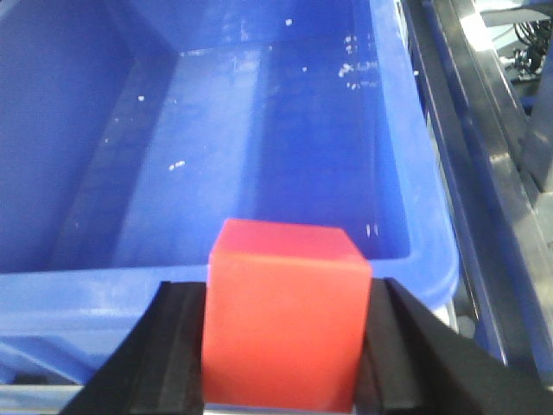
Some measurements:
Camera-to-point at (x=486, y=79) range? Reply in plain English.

The depth is 46.3 centimeters.

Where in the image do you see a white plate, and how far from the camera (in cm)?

This image doesn't seem to have a white plate in it.

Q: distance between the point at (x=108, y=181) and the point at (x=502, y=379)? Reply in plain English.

I'd say 46.7 centimeters.

